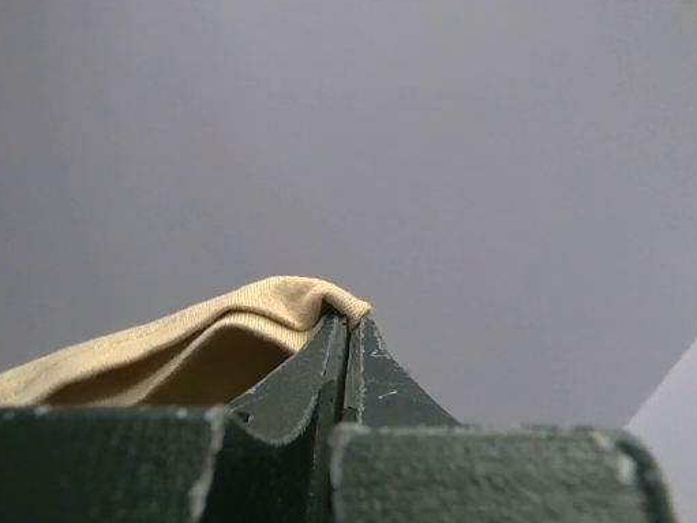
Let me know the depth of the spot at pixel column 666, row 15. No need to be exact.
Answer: 29 in
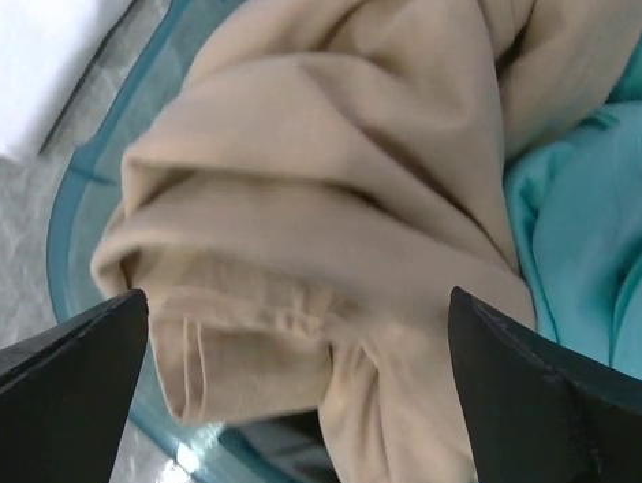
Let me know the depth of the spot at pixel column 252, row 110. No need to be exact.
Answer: 7 in
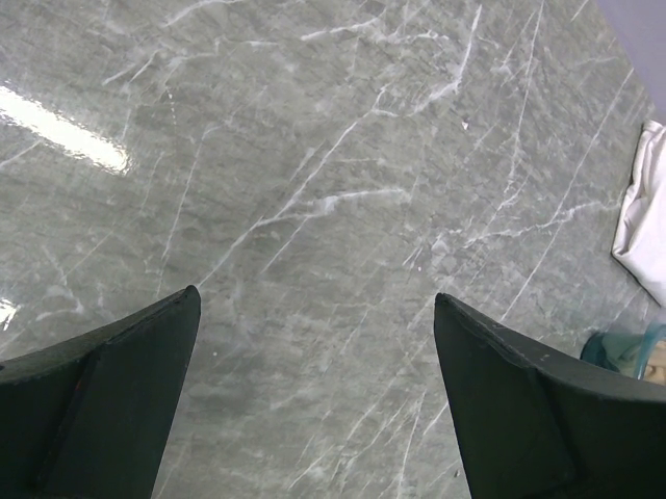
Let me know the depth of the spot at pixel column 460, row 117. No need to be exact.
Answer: 16 in
